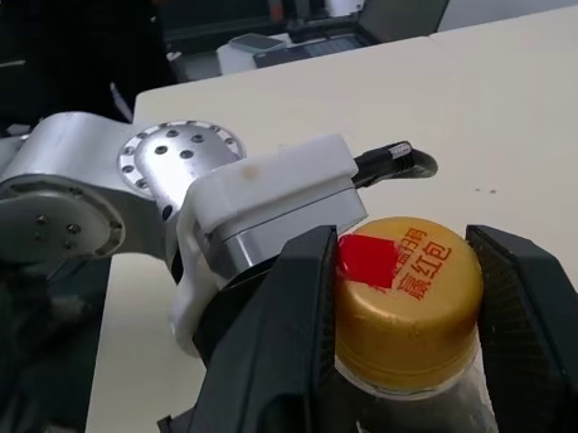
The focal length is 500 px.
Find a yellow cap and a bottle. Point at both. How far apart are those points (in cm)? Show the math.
Yellow cap: at (403, 335), depth ≈ 7.9 cm
Bottle: at (409, 426), depth ≈ 9.4 cm
Gap in the image plane ≈ 2.2 cm
Depth gap = 9.4 - 7.9 = 1.5 cm
Distance = √(gap in the image plane² + depth gap²) = √(2.2² + 1.5²) = 2.7 cm
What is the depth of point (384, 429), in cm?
9.4
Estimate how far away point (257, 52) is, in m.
1.008
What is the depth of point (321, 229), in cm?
9.3
